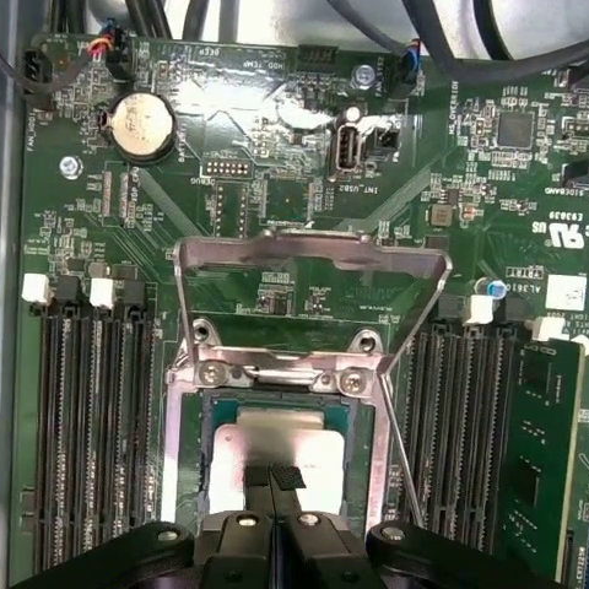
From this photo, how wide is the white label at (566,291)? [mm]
13 mm

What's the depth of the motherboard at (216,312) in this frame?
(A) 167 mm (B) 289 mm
A

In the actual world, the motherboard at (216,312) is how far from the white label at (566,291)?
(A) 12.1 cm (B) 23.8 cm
A

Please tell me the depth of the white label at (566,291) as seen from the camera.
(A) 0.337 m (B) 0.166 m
B

